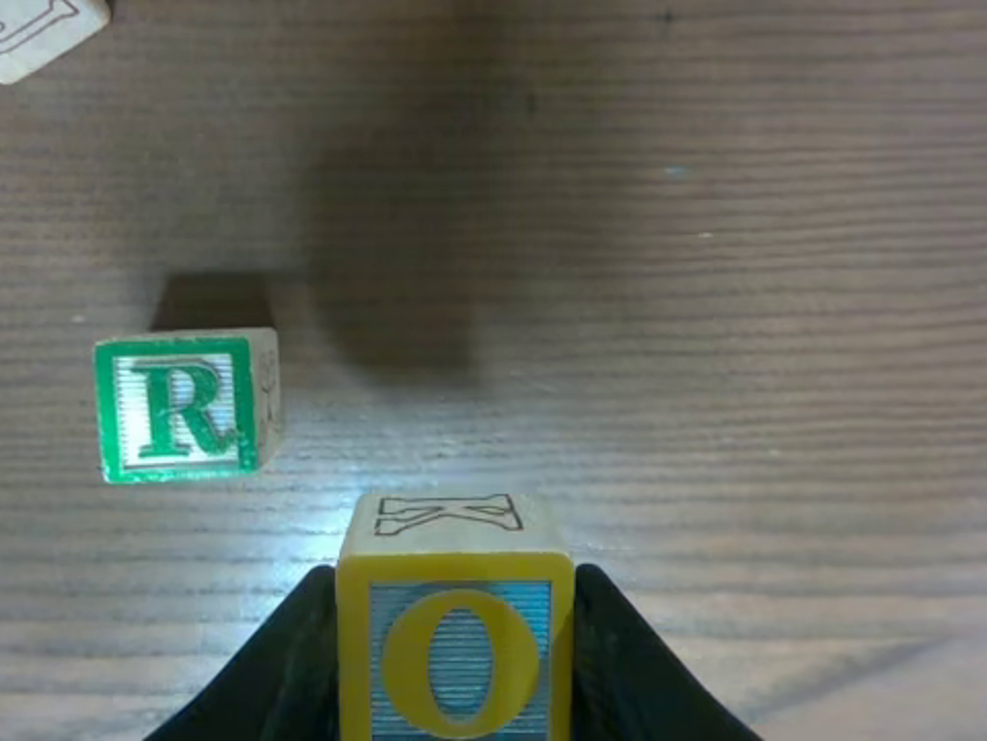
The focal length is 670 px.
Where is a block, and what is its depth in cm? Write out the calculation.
Pixel: (453, 565)
Edge pixels: (338, 617), (570, 617)
Size in the image = 570 - 338 = 232 px
Physical size ≈ 2.8 cm
Distance from the camera = focal length × physical size / size in the image = 670 × 2.8 / 232 = 8.1 cm
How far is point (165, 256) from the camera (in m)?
0.153
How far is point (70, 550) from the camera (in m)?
0.159
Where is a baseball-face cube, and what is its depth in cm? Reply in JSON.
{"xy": [7, 38], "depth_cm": 13.2}
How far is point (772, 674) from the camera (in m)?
0.179
